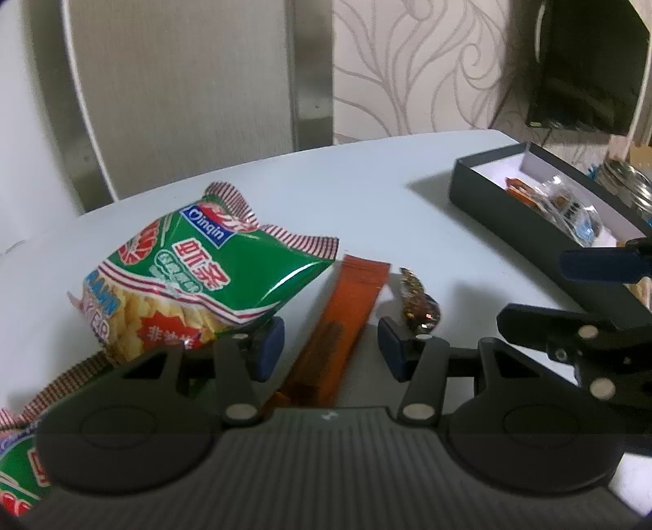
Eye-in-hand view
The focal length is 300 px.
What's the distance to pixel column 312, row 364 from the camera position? 140 mm
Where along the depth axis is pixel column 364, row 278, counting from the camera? 185 mm
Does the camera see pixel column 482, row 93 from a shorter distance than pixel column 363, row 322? No
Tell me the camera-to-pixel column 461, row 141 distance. 375 mm
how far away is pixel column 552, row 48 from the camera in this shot 377 mm
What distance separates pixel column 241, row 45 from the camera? 288 mm
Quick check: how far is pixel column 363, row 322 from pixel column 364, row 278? 32 mm
